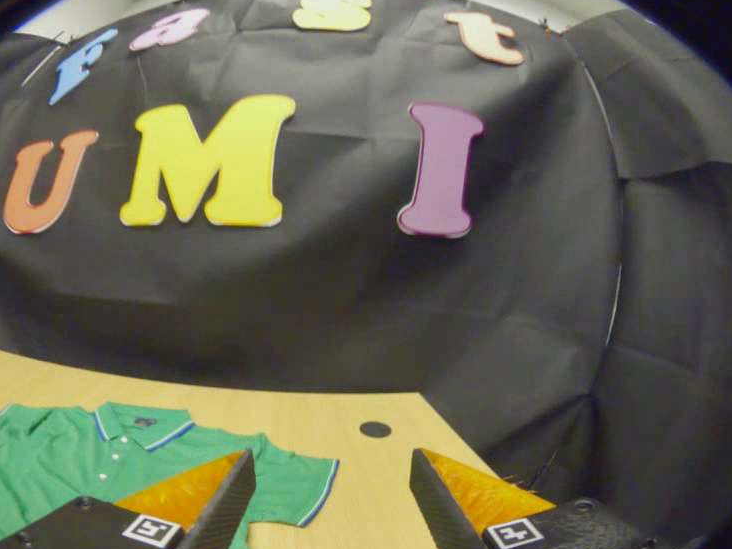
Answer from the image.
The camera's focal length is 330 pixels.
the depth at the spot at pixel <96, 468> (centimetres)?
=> 21.8 centimeters.
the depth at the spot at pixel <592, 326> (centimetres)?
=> 59.6 centimeters.
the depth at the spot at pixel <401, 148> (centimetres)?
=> 57.9 centimeters.
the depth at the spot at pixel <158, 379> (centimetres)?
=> 56.5 centimeters.
